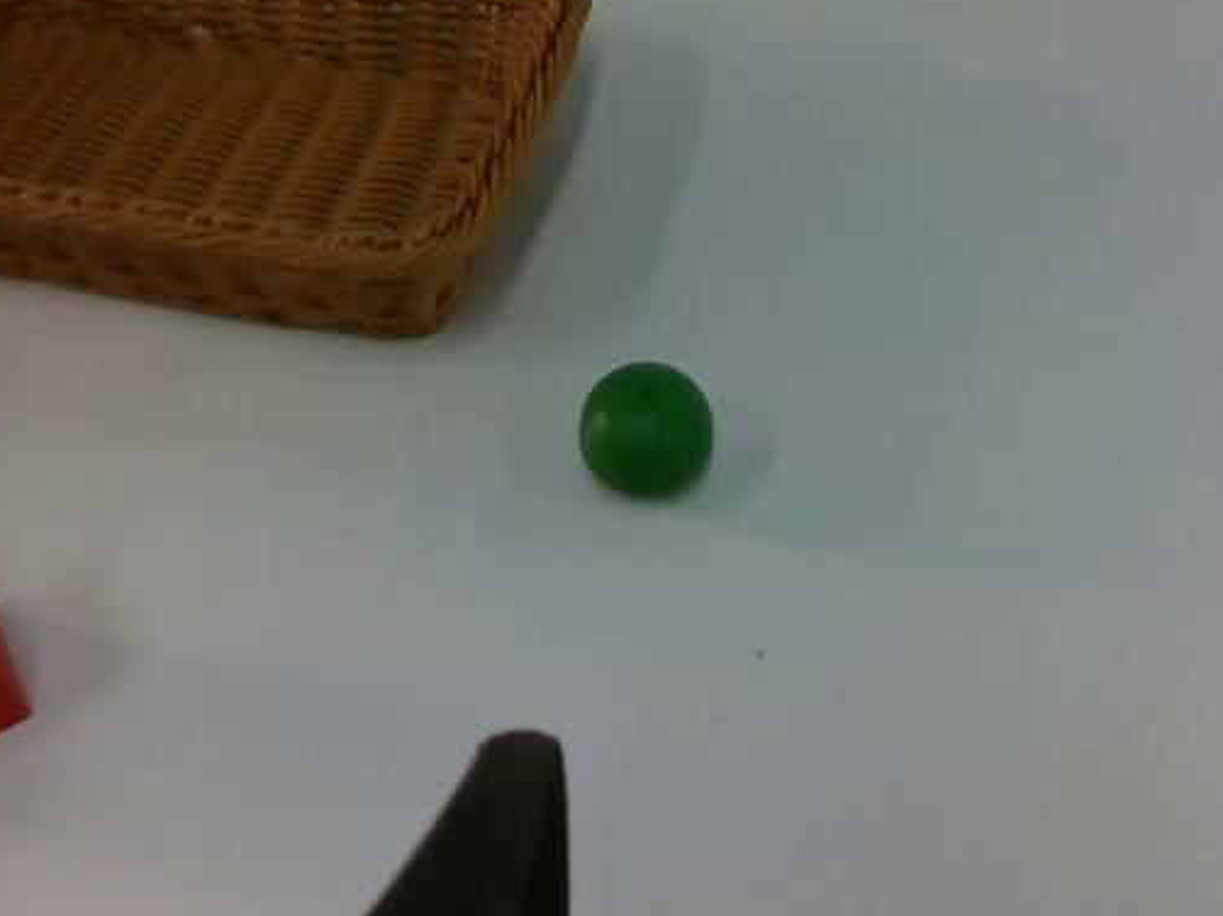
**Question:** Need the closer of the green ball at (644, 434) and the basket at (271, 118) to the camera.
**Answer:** Checking the green ball at (644, 434) against the basket at (271, 118), the one with less depth is the green ball.

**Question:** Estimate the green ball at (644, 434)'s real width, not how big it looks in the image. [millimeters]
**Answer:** For the green ball at (644, 434), the width is 41mm.

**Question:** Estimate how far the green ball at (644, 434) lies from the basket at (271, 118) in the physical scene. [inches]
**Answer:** Straight-line distance, the basket at (271, 118) to the green ball at (644, 434): 9.6in.

